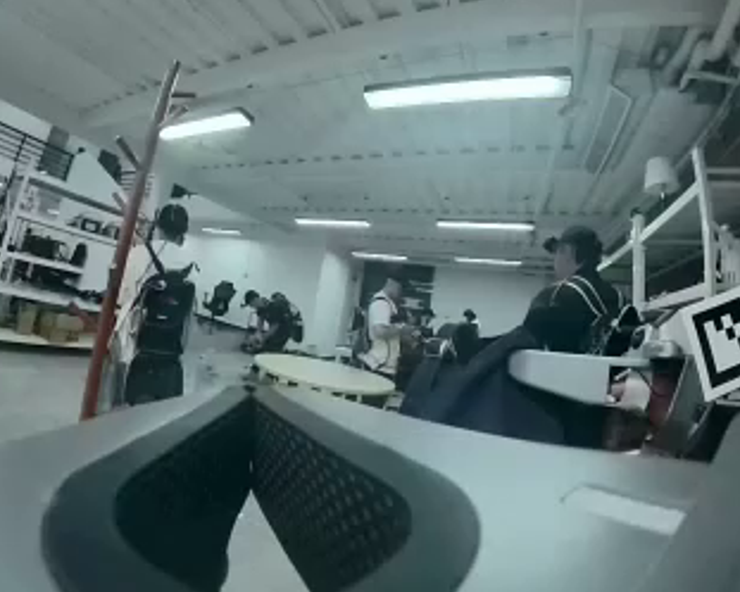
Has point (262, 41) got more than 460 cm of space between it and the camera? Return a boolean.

false

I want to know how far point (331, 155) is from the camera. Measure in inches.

149.8 in

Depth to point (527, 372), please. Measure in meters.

0.268 m

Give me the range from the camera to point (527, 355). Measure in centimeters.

27.1 cm

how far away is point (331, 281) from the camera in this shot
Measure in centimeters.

565.9 cm

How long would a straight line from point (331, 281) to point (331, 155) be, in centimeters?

229.1 cm

